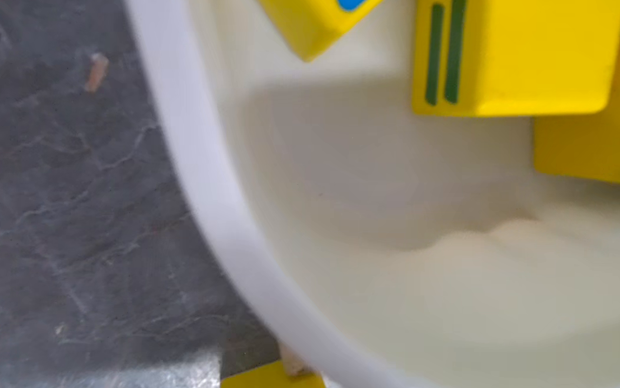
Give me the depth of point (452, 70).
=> 9.3 centimetres
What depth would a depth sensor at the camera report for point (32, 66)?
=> 9.1 centimetres
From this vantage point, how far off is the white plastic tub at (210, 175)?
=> 4.1 centimetres
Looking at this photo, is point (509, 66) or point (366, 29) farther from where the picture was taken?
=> point (366, 29)
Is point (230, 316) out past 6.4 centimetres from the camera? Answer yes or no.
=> yes
